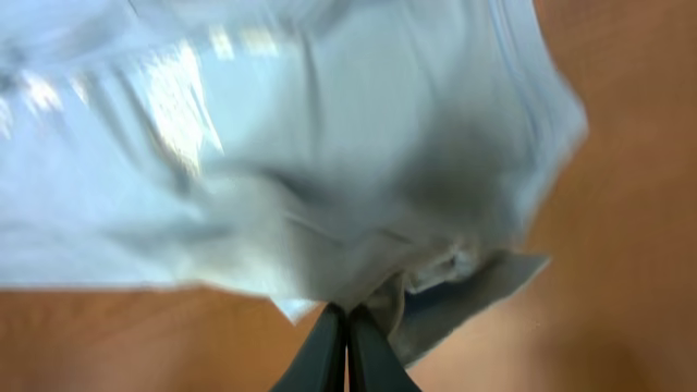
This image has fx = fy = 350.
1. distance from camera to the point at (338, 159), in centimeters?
about 23.4 cm
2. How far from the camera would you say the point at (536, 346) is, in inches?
about 9.2 in
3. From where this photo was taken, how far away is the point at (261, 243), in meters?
about 0.265 m
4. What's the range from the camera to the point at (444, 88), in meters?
about 0.205 m
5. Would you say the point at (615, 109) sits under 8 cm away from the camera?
no
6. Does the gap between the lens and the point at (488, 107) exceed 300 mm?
no
